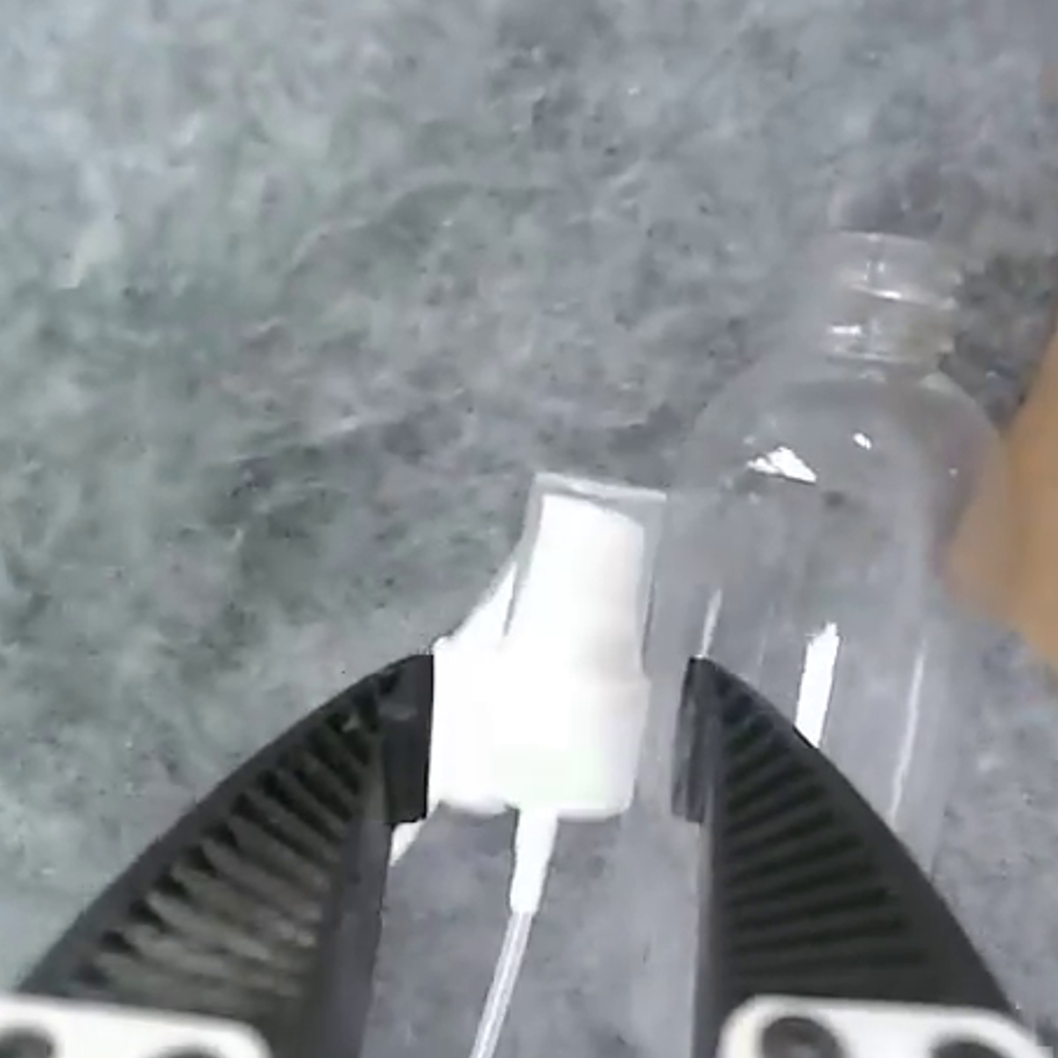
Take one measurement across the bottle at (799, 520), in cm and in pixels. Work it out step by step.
Physical span ≈ 4.8 cm
Endpoints: (674, 487), (1006, 575)
Span in pixels = √((1006 - 674)² + (575 - 487)²) = 343 px
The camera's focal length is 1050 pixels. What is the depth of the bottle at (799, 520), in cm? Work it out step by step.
Depth = focal length × physical span / span in pixels = 1050 × 4.8 / 343 = 14.7 cm
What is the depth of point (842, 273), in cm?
14.6
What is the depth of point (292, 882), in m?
0.095
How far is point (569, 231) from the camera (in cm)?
14.8
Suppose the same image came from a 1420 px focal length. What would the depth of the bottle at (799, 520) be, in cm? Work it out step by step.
Depth = focal length × physical span / span in pixels = 1420 × 4.8 / 343 = 19.9 cm
